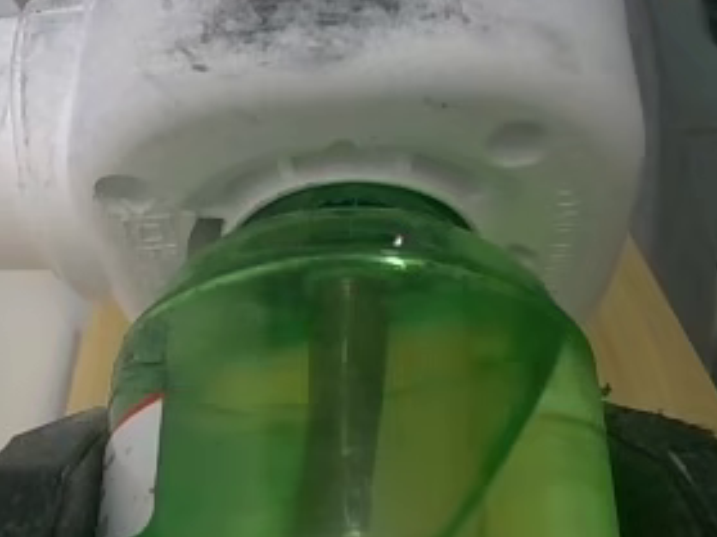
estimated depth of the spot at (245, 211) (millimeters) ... 93
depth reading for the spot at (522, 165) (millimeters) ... 88
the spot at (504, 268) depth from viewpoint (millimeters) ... 78
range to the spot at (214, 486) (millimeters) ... 67
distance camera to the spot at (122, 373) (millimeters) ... 79
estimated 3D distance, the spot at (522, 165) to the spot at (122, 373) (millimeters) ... 37
